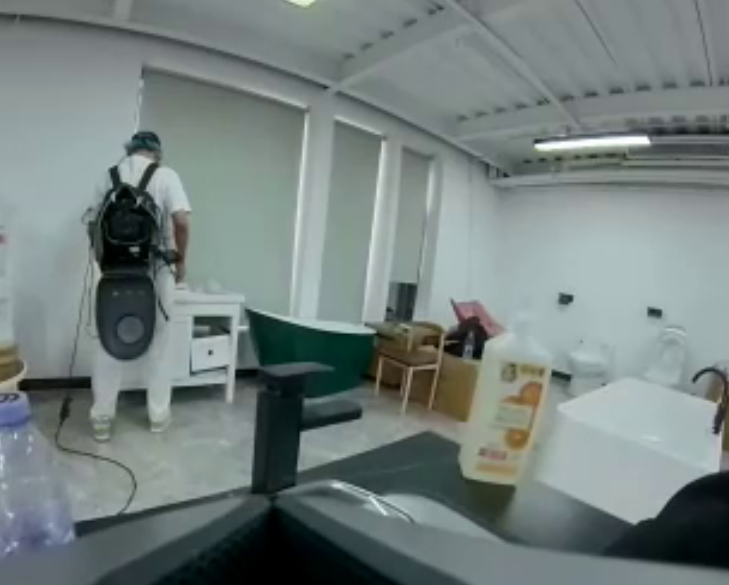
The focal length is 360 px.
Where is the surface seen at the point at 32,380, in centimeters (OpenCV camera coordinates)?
(-228.1, 60.1, 177.6)

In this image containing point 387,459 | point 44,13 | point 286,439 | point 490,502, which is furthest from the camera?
point 44,13

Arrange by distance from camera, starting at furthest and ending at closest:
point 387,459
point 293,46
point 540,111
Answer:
point 540,111
point 293,46
point 387,459

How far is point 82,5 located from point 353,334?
3.239 meters

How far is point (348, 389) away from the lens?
2.979 m

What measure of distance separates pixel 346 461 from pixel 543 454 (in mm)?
1405

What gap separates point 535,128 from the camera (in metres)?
3.607

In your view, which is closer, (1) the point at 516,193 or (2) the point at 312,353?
(2) the point at 312,353

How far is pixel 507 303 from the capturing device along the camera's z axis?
501.6 cm

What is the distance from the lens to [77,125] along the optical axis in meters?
1.908

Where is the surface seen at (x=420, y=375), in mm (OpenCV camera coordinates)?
(484, 684, 3043)

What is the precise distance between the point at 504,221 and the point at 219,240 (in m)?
3.939

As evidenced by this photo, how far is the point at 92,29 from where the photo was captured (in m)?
1.861

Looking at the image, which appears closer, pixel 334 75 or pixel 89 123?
pixel 89 123

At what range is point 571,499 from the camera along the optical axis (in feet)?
1.734

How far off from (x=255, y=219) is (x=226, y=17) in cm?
169.1

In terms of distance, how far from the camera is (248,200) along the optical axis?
2.997m

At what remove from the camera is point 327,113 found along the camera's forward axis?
3391mm

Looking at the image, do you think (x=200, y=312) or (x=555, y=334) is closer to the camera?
(x=200, y=312)

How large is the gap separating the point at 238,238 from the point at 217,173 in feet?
1.916

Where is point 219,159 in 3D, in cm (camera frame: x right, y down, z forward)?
(-116.6, -114.9, 277.7)

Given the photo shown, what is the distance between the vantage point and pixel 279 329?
8.385 feet

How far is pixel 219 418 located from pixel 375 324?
1.818m
